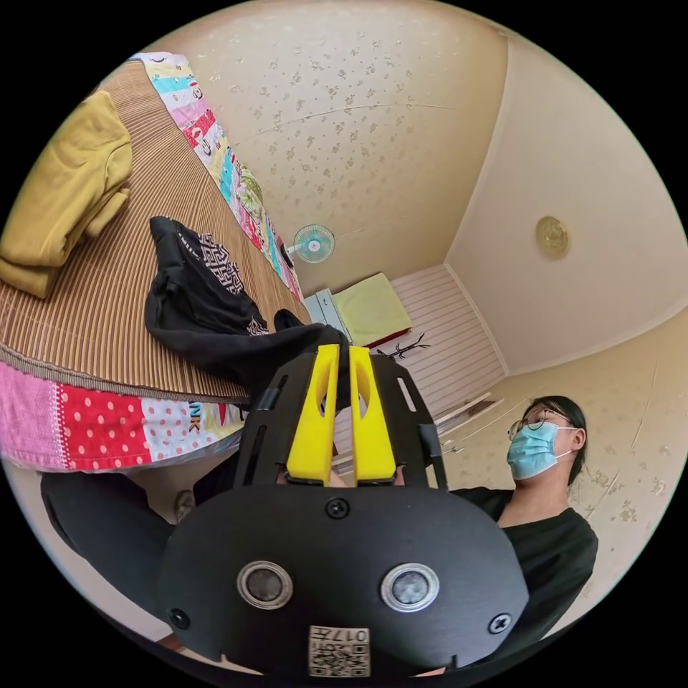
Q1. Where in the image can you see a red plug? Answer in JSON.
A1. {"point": null}

Q2. The black shirt near (208, 309) is less than 0.8 m from camera, true? Answer in JSON.
A2. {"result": true}

